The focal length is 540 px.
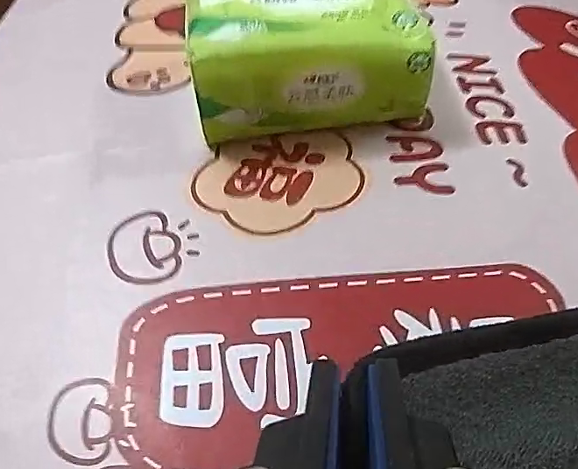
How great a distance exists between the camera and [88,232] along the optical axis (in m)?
0.277

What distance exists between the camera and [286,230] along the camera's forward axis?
10.72 inches

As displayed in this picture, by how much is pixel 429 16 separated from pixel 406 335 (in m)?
0.277

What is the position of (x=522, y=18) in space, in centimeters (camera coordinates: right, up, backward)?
(19.2, 18.3, -39.6)

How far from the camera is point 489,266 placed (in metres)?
0.254

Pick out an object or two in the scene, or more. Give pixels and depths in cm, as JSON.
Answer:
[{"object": "green tissue pack", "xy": [303, 52], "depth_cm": 26.6}]

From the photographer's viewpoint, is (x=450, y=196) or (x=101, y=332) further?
(x=450, y=196)

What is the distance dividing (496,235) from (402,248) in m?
0.052

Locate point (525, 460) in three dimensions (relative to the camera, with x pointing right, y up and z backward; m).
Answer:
(0.065, -0.063, -0.130)

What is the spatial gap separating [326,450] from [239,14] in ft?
0.807

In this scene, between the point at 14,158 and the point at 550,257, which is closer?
the point at 550,257

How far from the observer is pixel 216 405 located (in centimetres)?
21.9

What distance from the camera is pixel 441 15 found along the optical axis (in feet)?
1.298

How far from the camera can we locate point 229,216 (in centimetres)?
27.9

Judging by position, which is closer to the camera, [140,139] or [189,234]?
[189,234]

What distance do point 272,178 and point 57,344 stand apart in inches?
5.63

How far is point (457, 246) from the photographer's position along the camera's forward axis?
26.2 cm

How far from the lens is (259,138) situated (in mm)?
313
